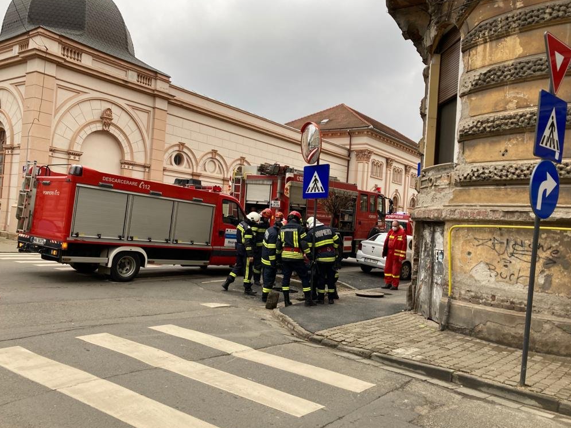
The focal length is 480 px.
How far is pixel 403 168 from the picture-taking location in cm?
5083

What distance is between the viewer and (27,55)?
797 inches

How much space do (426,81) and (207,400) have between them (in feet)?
26.1

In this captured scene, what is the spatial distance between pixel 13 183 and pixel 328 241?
56.1 feet

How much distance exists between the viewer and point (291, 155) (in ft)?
115

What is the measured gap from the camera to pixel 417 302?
922 cm

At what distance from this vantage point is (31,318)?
23.3 feet

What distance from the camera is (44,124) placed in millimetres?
20400

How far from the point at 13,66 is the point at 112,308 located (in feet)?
58.6

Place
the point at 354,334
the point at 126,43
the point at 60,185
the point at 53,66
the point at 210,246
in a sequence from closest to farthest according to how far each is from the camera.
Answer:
the point at 354,334 → the point at 60,185 → the point at 210,246 → the point at 53,66 → the point at 126,43

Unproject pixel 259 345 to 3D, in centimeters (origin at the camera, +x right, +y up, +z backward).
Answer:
(-35, -179, -657)

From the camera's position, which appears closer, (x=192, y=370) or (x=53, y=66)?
(x=192, y=370)

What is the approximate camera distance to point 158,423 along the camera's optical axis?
3.86 meters

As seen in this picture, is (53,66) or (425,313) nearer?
(425,313)

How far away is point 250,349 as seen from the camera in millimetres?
6337

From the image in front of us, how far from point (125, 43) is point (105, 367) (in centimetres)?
2403

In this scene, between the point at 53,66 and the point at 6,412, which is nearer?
the point at 6,412

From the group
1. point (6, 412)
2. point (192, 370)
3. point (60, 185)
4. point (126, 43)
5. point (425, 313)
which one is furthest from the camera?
point (126, 43)

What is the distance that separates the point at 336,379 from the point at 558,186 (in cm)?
328

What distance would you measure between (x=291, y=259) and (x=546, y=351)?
4.64 meters

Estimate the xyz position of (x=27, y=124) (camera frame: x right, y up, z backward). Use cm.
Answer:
(-1082, 375, -2029)

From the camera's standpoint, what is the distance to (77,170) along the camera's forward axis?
1066 centimetres

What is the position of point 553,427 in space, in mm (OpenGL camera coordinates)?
(2414, -1926, -4362)
